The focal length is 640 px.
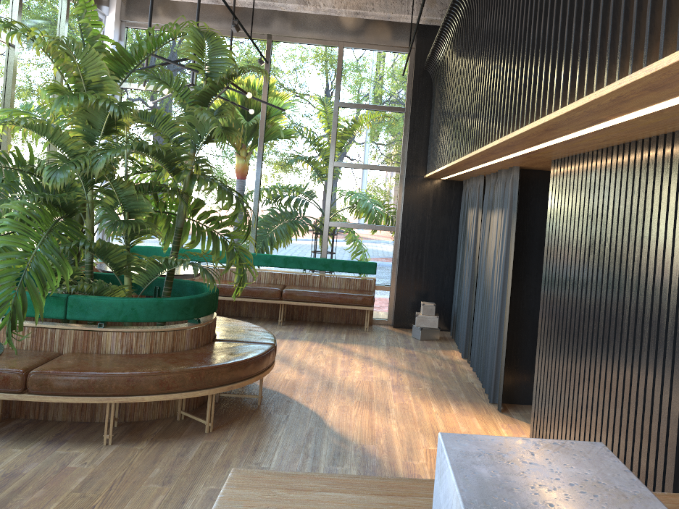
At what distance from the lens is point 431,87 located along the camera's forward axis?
8.37m

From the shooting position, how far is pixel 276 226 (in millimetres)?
8834

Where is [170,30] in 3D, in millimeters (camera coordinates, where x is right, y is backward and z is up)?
(-1465, -5606, 1949)

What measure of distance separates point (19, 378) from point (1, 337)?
2.10 ft

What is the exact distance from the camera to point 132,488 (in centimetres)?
367

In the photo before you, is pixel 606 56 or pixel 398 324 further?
pixel 398 324

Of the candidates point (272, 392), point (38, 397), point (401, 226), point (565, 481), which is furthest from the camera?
point (401, 226)

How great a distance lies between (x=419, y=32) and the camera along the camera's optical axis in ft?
27.3

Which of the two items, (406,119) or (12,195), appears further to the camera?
(406,119)

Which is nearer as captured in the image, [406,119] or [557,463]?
[557,463]

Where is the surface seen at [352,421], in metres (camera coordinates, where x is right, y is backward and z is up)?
(0.11, -4.88, -1.23)

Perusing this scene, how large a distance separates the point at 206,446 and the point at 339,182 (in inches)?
198

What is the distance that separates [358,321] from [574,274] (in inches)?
202

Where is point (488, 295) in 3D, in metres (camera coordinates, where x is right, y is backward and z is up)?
(1.41, -6.05, -0.39)

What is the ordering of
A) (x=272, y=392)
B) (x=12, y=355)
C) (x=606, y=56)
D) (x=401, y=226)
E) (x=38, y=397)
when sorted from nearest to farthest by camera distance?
1. (x=606, y=56)
2. (x=38, y=397)
3. (x=12, y=355)
4. (x=272, y=392)
5. (x=401, y=226)

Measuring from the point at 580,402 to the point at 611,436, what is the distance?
1.54 ft

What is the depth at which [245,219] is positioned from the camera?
525cm

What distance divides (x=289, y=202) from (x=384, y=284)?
1708 millimetres

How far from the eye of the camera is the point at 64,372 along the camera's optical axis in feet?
13.5

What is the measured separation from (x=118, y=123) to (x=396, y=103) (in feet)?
14.6

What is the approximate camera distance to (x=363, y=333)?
321 inches

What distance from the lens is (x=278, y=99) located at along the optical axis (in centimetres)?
870

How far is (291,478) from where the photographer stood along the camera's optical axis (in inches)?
53.4
